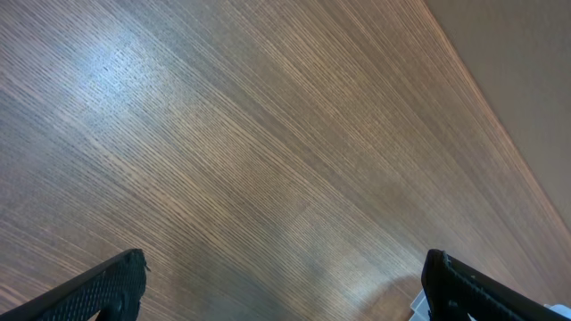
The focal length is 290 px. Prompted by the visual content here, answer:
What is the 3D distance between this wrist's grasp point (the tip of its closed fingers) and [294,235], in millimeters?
223

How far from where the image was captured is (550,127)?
1.216 ft

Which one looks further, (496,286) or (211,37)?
(211,37)

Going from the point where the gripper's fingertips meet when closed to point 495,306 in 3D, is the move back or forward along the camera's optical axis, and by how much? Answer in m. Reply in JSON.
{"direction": "back", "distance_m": 0.032}

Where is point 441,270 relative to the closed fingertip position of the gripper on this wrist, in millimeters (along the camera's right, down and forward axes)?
(46, -2, -11)

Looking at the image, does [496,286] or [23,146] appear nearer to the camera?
[496,286]

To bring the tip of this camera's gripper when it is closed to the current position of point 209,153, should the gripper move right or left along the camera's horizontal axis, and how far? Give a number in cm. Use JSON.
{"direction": "left", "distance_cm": 7.4}

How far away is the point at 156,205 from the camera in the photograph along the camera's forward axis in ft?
0.870

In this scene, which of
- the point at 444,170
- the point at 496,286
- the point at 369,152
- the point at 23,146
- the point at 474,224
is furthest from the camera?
the point at 474,224

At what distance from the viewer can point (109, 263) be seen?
3.13 inches

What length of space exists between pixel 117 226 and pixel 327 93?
0.800 feet

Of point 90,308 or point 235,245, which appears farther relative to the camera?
point 235,245

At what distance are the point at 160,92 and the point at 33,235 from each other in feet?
0.515

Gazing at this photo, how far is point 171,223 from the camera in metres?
0.271

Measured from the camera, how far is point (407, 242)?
0.366m

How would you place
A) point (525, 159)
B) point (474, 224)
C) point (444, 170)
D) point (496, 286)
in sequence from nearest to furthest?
point (496, 286) → point (444, 170) → point (474, 224) → point (525, 159)

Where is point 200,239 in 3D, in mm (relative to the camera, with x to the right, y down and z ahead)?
(-84, 76, 280)

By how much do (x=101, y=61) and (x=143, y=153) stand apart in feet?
0.276

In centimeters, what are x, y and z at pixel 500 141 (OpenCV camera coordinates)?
(30.8, -2.9, 41.2)

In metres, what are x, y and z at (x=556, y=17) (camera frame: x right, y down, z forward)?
(0.254, -0.136, 0.271)

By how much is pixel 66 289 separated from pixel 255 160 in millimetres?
231

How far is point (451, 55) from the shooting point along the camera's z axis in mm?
371

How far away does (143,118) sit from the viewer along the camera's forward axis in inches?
10.12

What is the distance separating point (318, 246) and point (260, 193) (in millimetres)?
92

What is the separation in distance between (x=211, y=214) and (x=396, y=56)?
0.277 meters

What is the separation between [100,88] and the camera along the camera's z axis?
245mm

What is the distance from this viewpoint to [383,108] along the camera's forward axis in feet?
1.120
